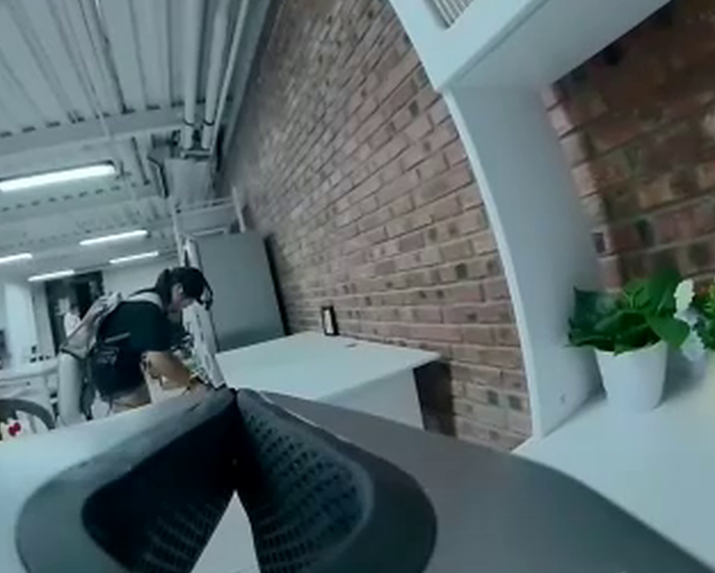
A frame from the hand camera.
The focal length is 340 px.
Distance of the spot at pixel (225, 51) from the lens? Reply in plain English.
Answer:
Estimated at 1.63 m.
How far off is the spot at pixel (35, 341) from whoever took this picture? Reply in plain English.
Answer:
Roughly 3.19 m.
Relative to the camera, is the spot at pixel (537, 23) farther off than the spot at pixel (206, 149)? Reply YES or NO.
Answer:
NO
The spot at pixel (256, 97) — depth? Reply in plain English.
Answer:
1.96 m, roughly.
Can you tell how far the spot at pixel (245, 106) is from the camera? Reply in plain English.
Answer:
It's roughly 2.21 m from the lens.
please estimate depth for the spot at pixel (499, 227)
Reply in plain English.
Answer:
Somewhere near 0.48 m.
